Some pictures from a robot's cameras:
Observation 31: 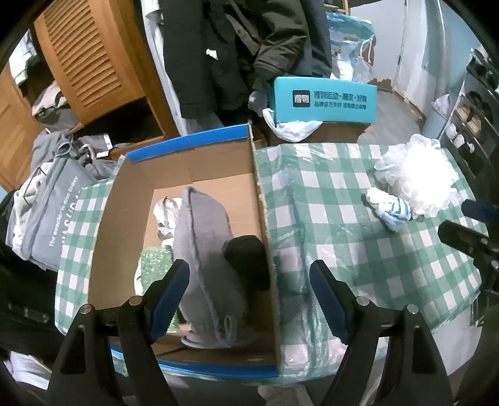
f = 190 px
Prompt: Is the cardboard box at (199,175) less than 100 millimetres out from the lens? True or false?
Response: False.

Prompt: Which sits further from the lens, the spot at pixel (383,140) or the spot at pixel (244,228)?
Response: The spot at pixel (383,140).

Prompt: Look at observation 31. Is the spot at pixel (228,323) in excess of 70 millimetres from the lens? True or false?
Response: True.

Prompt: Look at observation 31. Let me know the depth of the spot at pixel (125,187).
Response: 275 millimetres.

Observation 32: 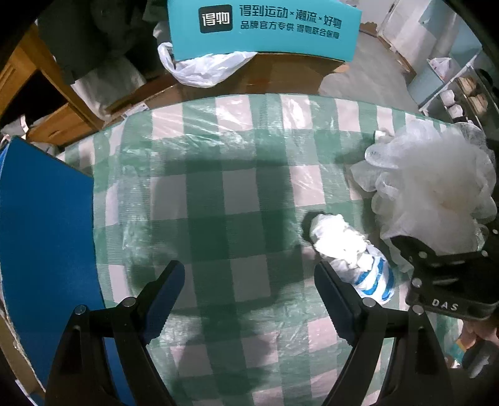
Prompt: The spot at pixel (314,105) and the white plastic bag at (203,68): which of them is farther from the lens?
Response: The white plastic bag at (203,68).

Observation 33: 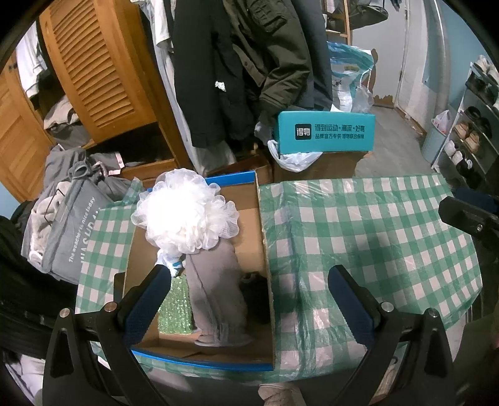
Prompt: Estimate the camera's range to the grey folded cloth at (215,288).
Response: 281 millimetres.

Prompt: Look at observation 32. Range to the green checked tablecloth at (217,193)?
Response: 148 millimetres.

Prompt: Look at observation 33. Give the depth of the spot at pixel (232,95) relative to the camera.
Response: 514 millimetres.

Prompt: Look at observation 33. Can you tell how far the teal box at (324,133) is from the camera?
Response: 523 millimetres.

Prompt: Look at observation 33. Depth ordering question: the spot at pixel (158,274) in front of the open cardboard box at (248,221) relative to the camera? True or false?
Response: True.

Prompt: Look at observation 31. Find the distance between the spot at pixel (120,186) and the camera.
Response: 262 millimetres.

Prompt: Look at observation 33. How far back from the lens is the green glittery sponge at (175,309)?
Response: 260 millimetres.

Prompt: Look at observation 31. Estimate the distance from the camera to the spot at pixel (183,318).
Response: 192 millimetres.

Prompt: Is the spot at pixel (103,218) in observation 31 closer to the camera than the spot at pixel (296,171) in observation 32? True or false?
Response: False.

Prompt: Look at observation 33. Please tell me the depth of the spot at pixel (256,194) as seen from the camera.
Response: 377 millimetres.

